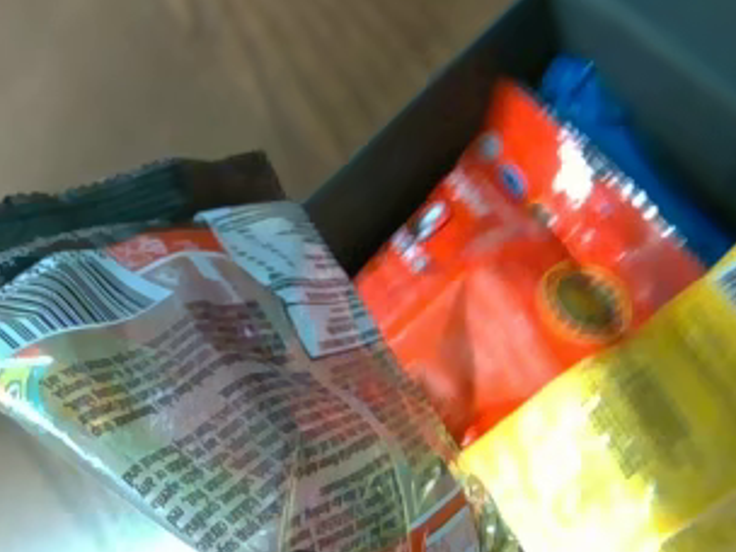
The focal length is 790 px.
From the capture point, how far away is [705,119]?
0.233 metres

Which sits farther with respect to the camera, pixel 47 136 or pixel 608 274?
pixel 47 136

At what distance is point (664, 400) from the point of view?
0.728ft

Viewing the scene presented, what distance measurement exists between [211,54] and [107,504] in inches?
8.68

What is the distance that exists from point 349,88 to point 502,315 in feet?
0.487

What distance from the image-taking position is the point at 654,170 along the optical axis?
26.2 centimetres

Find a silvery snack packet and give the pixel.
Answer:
(199, 388)

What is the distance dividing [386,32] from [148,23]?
0.131m

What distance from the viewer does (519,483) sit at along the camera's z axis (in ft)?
0.774

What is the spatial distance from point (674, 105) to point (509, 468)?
0.115m

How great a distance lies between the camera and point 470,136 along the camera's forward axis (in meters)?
0.286

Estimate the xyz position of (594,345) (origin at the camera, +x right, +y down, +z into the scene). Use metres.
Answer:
(0.067, 0.021, 0.245)

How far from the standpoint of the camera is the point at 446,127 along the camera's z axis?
27.4 centimetres

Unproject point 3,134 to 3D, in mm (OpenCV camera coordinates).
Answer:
(-201, -79, 416)

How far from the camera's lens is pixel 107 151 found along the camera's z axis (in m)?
0.390

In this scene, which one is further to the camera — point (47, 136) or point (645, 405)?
point (47, 136)

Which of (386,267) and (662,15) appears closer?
(662,15)

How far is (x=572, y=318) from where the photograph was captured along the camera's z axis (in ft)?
0.818
